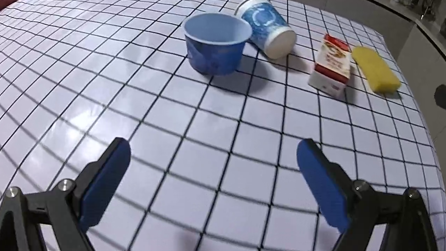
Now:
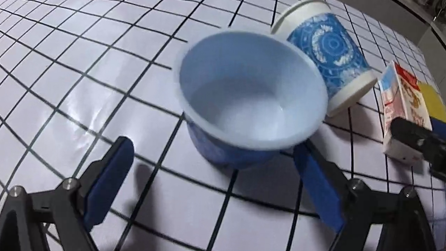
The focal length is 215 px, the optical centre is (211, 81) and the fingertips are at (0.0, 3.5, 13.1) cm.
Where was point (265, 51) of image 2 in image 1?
[225, 22]
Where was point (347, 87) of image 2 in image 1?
[271, 34]
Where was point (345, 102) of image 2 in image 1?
[272, 43]
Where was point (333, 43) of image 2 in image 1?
[264, 16]
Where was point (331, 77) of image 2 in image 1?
[263, 32]
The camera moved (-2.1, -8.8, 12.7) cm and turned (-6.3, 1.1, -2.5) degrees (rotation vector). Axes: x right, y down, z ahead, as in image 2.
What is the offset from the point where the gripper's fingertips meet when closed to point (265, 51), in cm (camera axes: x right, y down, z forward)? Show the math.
Match in image 1: (225, 22)
Lens distortion: small
Without the rotation = (225, 22) rotated by (6.3, -1.1, 2.5) degrees = (224, -4)
Parallax in y = -4 − 51 = -55 px
Pixels from centre = -4 − 81 = -85 px
Depth = (focal length × move down − pixels from centre × move ahead) ÷ parallax = (215 × (-8.8) − (-85) × 12.7) ÷ (-55) = (-1892 − (-1079.5)) ÷ (-55) = -812.5 ÷ (-55) = 14.8 cm
Right of the camera = (x − centre x) × depth ÷ focal length = (265 − 211) × 14.8 ÷ 215 = 3.7 cm
Down from the camera = (y − centre y) × depth ÷ focal length = (51 − 81) × 14.8 ÷ 215 = -2.1 cm
From the fingertips = (right, down, depth) − fingertips = (3.7, -2.1, 14.8) − (0.0, 3.5, 13.1) = (3.7, -5.6, 1.7) cm
Between the fingers? no
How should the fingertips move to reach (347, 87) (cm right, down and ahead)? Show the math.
Match in image 1: (271, 34)
Lens distortion: too large to triangulate
Depth ≈ 13.1 cm
Right of the camera ≈ 9.7 cm
Down from the camera ≈ 0.4 cm
From the fingertips = (right, down, depth) − fingertips = (9.7, 0.4, 13.1) − (0.0, 3.5, 13.1) = (9.7, -3.1, 0.0) cm
Between the fingers? no
